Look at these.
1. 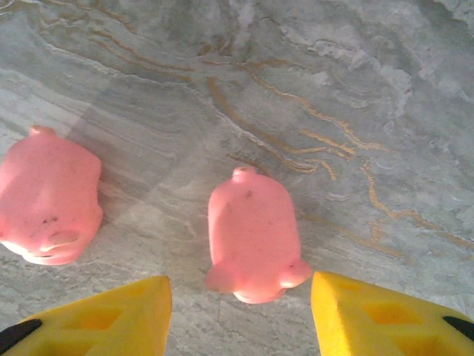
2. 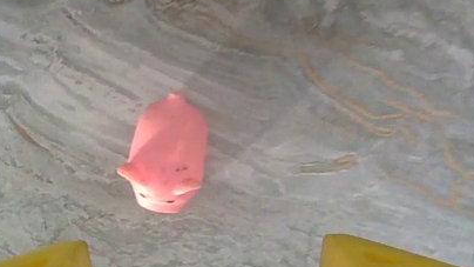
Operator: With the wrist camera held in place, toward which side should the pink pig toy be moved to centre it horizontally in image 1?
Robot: Right.
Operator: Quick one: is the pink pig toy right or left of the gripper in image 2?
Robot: Left.
